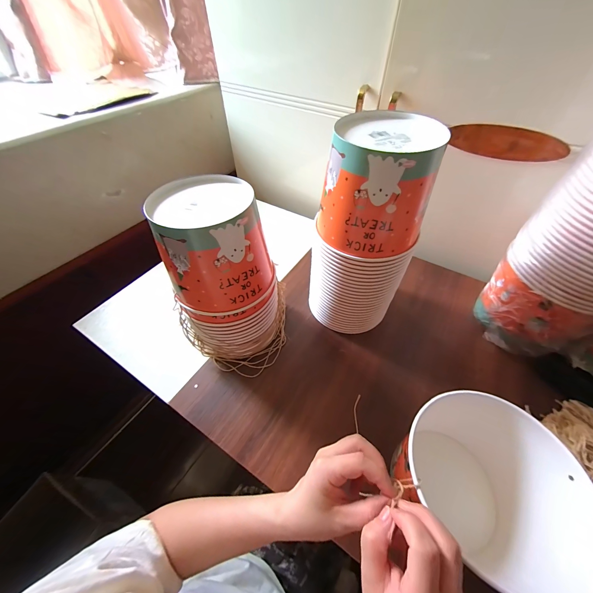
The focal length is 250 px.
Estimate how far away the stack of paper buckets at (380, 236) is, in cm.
40.9
